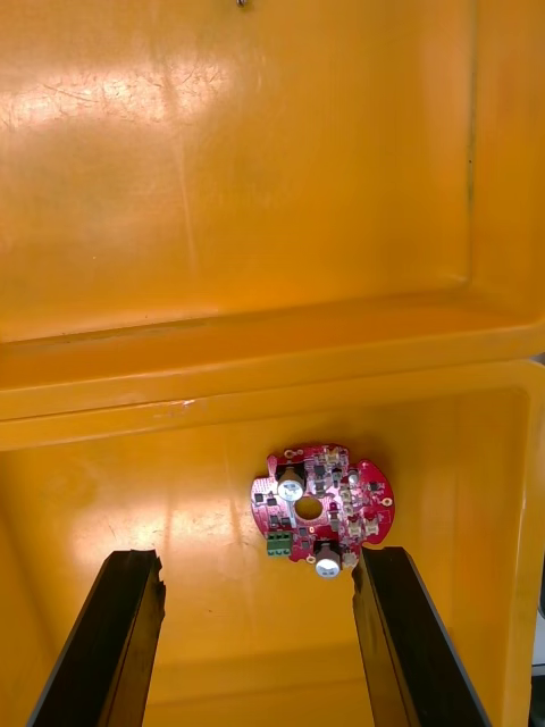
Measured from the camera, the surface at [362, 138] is 23 centimeters away.
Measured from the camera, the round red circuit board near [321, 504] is 28 centimeters away.
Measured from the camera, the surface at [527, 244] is 20 centimeters away.
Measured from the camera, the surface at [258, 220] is 24 centimeters away.
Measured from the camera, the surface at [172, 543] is 30 centimeters away.
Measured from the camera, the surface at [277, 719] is 34 centimeters away.
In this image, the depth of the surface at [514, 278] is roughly 21 centimeters.
